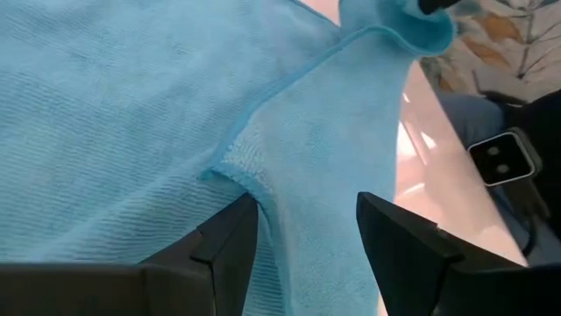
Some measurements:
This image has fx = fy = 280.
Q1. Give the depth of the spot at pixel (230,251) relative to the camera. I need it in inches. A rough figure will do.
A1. approx. 3 inches

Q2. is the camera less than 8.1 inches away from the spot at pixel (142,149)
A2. yes

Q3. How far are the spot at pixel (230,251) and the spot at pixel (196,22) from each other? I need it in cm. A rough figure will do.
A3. approx. 17 centimetres

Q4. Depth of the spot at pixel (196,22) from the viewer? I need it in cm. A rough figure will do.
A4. approx. 19 centimetres

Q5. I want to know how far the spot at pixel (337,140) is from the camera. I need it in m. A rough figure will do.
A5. approx. 0.19 metres

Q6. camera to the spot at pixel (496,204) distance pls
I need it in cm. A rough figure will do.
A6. approx. 27 centimetres

